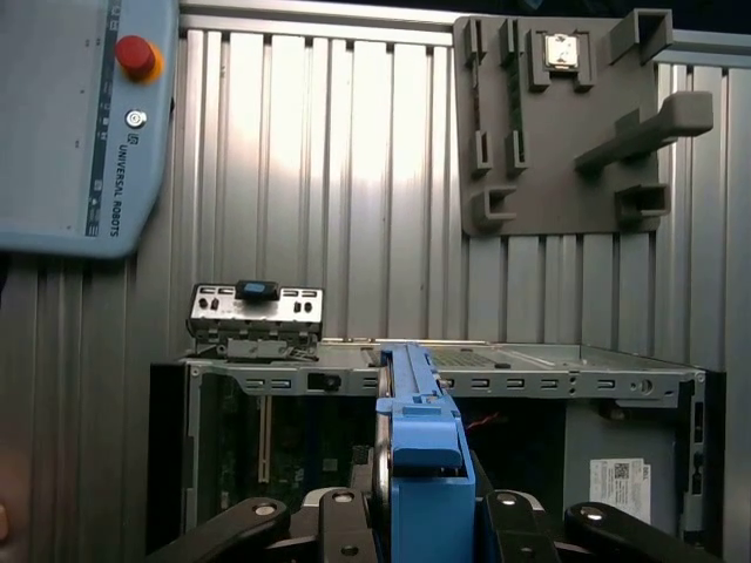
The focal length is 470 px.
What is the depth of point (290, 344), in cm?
32.4
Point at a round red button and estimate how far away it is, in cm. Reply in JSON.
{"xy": [134, 53], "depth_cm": 38.1}
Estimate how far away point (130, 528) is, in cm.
43.0
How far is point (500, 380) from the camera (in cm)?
28.4
